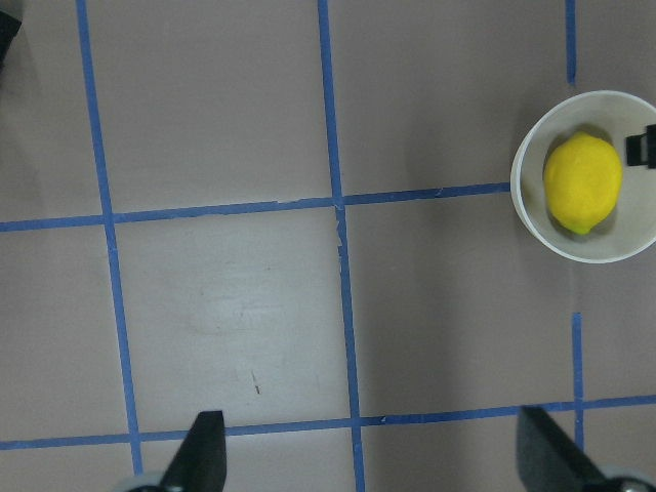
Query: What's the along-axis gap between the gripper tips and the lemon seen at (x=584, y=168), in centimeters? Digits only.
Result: 27.8
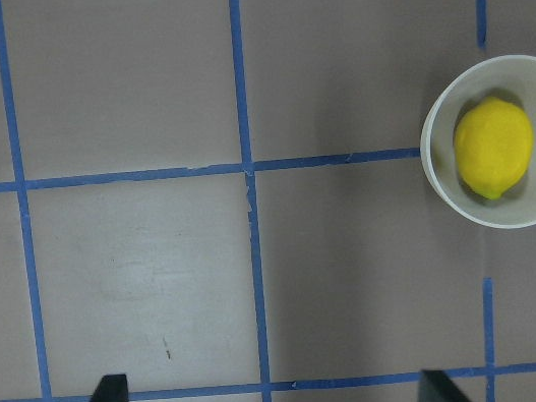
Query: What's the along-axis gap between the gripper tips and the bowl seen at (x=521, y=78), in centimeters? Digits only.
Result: 28.7
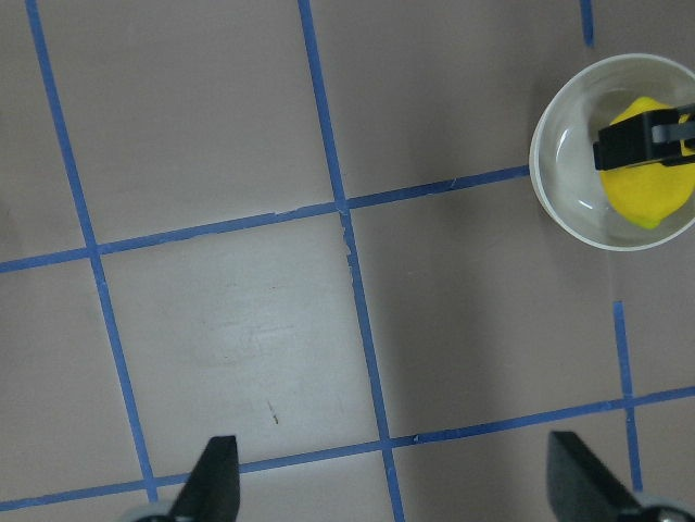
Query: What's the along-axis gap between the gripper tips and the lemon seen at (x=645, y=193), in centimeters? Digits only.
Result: 25.3
